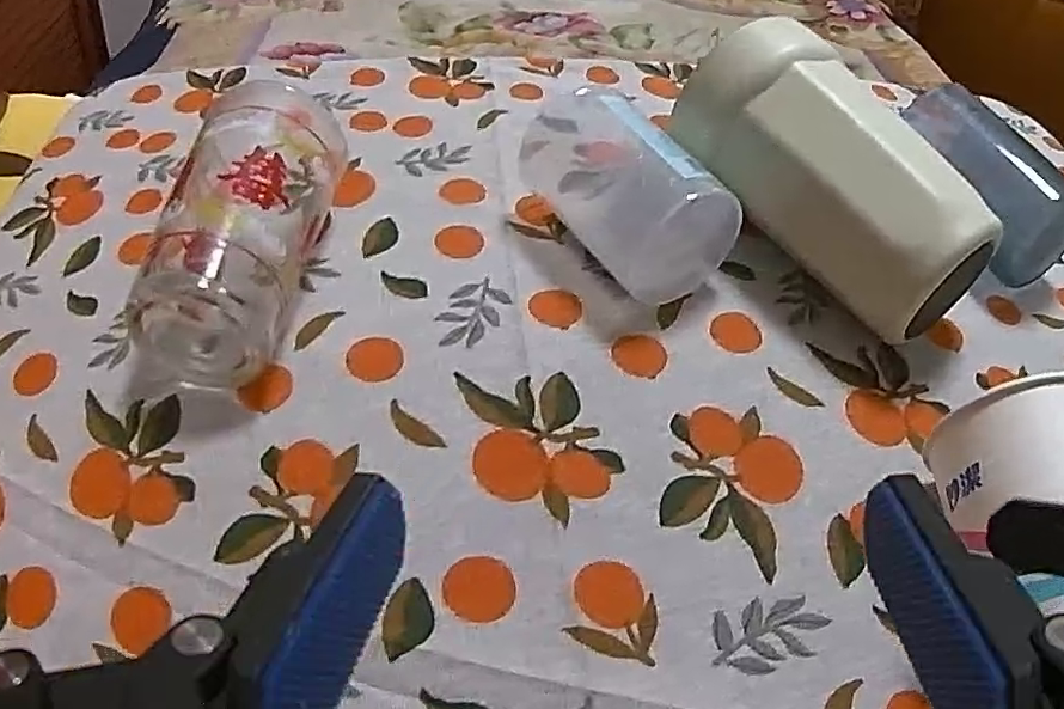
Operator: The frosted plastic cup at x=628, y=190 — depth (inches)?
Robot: 10.5 inches.
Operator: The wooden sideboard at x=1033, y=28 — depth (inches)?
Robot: 61.1 inches.
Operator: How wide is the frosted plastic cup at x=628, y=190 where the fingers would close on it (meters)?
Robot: 0.052 meters.
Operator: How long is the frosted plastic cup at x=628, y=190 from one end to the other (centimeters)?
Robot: 9.5 centimeters.
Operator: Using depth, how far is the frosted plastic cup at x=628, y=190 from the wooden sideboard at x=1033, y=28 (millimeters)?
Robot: 1727 millimeters.
